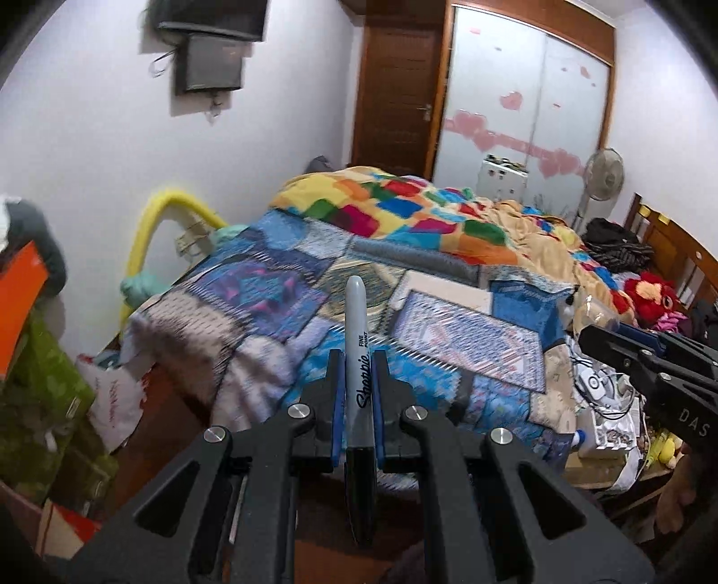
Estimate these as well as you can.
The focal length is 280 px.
For this image, determine the depth of the bed @ (278, 297). (Unit: cm) Roughly is fine. Answer: 53 cm
Distance of the marker @ (358, 360) from the lens? (Unit: cm) Roughly is fine. Answer: 12 cm
Taking depth into account, what's the distance between the bed @ (278, 297) and the bright patchwork blanket @ (404, 211)? (Unit: cm) Roughly is fine. Answer: 60 cm
How far does the point at (257, 226) sit from the marker @ (358, 360)? (Unit: cm) Roughly is fine. Answer: 79 cm
Please tell me the depth of the bright patchwork blanket @ (404, 211) as seen from the camera. (Unit: cm) Roughly is fine. Answer: 94 cm
If I'm looking through this camera, how far away is the point at (180, 153)? (Unit: cm) Roughly is fine. Answer: 96 cm
